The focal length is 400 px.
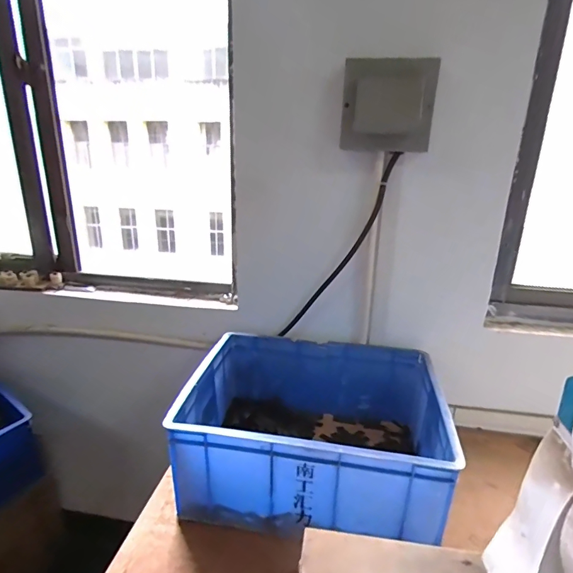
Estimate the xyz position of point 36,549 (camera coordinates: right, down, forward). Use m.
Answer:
(-0.819, 0.860, 1.307)

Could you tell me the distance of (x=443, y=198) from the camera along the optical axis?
0.958m

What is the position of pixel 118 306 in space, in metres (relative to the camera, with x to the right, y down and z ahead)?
(-0.530, 0.063, 1.261)

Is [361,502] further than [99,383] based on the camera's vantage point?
No

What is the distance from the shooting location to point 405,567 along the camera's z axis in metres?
0.501

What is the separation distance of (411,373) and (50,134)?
1352 mm

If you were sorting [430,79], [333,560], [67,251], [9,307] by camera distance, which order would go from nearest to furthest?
[333,560] → [430,79] → [9,307] → [67,251]

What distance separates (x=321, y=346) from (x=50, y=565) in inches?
46.92

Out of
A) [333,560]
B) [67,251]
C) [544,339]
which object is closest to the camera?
[333,560]

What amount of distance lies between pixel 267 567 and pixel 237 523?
0.099 meters

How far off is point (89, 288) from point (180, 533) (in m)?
0.753

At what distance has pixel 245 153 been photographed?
103.9 centimetres

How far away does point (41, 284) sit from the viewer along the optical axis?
3.991 ft

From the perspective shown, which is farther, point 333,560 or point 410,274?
point 410,274

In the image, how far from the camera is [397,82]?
0.806 metres

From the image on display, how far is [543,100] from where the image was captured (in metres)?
0.923

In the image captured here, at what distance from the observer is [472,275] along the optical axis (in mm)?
1002

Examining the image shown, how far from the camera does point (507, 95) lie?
874mm

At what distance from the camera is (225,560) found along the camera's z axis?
2.386 feet

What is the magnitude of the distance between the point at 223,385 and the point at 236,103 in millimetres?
724

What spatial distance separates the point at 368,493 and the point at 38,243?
1244 mm

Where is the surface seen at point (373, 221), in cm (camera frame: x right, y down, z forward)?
(20.8, -15.4, 95.2)

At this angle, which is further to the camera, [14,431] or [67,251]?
[67,251]
